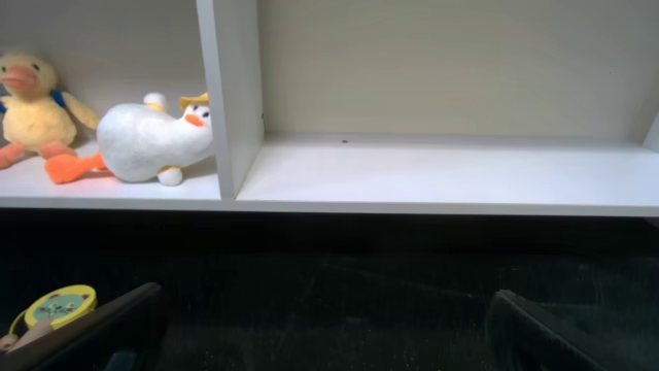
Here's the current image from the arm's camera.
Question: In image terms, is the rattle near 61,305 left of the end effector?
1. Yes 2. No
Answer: 1

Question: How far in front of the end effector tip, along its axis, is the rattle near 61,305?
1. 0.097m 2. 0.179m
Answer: 1

